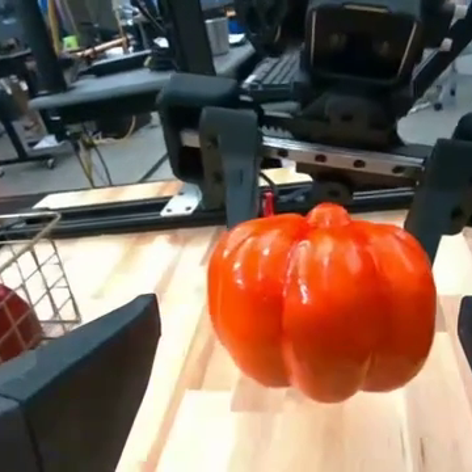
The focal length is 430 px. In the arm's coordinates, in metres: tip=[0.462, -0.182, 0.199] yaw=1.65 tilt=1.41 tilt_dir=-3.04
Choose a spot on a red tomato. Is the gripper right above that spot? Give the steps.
Red tomato: at (323, 304)
Spot straight below the gripper: (317, 365)
Gap right in the picture ≈ 0.004 m
Gap up in the picture ≈ 0.009 m
Picture right, in the arm's axes = (cos(yaw), sin(yaw)) = (cos(1.65), sin(1.65)) = (-0.079, 0.997)
Picture up, in the arm's axes = (-sin(yaw), cos(yaw)) = (-0.997, -0.079)
Move = gap right × picture right + gap up × picture up = 0.004 × (-0.079, 0.997) + 0.009 × (-0.997, -0.079) = (-0.009, 0.003) m
Goal = tip + move = (0.462, -0.182) + (-0.009, 0.003) = (0.453, -0.179) m
Length of the move = √((-0.009)² + 0.003²) = 0.009 m
Lined up (within 0.02 m)? 0.009 < 0.02, so yes
